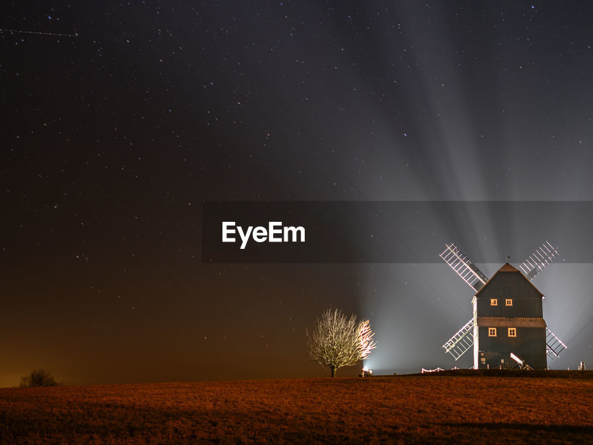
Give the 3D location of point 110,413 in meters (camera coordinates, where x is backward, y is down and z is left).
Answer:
(-22.90, 7.56, 7.32)

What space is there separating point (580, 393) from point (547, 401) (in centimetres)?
407

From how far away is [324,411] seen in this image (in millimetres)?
23173

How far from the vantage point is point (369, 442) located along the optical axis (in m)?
16.9

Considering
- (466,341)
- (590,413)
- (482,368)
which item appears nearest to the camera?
(590,413)

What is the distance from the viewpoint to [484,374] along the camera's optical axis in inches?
1573

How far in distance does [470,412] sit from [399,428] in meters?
4.72

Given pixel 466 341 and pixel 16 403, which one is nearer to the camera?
pixel 16 403

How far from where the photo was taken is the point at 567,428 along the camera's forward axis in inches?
719

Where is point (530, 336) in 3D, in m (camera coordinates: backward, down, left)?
(-49.73, 10.15, -20.87)

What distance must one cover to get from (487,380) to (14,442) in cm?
2703

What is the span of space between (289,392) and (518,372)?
59.6 feet

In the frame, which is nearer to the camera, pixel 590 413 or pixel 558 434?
pixel 558 434

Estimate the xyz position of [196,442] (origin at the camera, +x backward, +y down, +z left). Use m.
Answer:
(-17.29, 6.61, 2.99)

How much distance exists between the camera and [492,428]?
732 inches

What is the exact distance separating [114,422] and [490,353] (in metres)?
38.2

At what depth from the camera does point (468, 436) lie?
17.4m

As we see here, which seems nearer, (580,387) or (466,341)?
(580,387)

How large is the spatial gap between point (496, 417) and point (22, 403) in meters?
20.8

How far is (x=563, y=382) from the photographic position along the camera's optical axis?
109ft

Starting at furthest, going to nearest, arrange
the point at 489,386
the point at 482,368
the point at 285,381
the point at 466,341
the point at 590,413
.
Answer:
the point at 466,341 → the point at 482,368 → the point at 285,381 → the point at 489,386 → the point at 590,413

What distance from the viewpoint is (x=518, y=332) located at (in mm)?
50136

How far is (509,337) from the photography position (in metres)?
50.1
